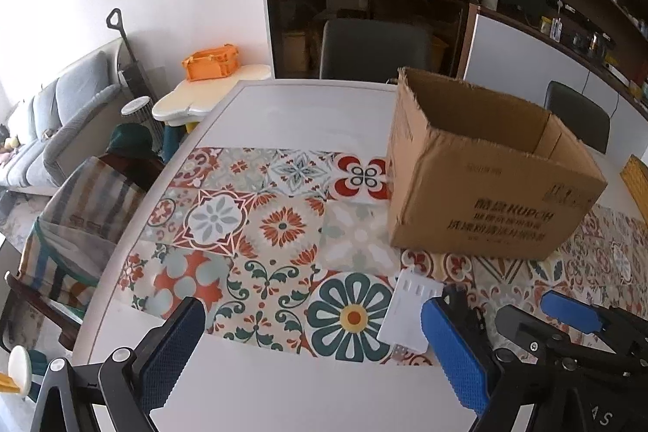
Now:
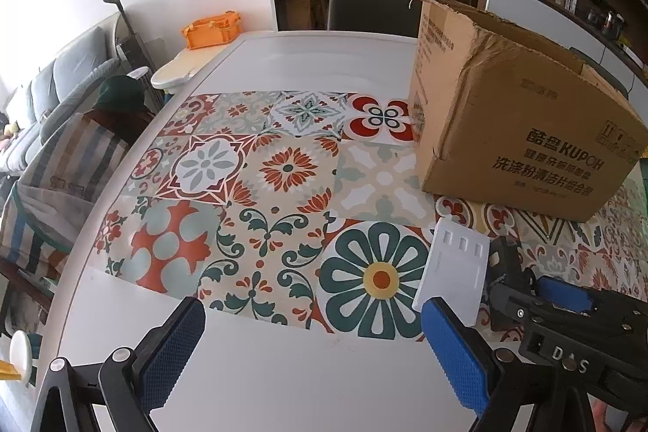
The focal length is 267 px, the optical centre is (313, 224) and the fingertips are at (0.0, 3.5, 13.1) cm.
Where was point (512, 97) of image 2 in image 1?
[460, 177]
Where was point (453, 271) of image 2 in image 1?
[409, 312]
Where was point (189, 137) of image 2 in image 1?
[198, 191]
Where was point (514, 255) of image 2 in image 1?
[463, 298]
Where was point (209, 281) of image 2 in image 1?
[222, 317]
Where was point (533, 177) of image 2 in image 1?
[485, 232]
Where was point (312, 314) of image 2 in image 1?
[301, 343]
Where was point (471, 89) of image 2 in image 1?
[423, 176]
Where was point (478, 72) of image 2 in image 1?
[429, 163]
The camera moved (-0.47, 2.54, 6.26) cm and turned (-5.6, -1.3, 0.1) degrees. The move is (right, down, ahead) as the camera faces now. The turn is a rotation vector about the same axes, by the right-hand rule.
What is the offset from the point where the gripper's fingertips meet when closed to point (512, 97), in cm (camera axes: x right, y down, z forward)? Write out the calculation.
Same point in image 1: (460, 177)
Lens distortion: too large to triangulate
Depth ≈ 12.0 cm
Right of the camera ≈ 12.7 cm
Down from the camera ≈ -8.1 cm
Offset = (right, down, depth) - fingertips = (12.7, -8.1, 12.0) - (0.0, 3.5, 13.1) = (12.7, -11.6, -1.1) cm
Between the fingers? no
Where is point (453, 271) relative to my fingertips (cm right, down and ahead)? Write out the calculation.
Same point in image 1: (409, 312)
Lens distortion: too large to triangulate
Depth ≈ 16.9 cm
Right of the camera ≈ 10.0 cm
Down from the camera ≈ 3.4 cm
Offset = (right, down, depth) - fingertips = (10.0, 3.4, 16.9) - (0.0, 3.5, 13.1) = (10.0, -0.1, 3.8) cm
Between the fingers? no
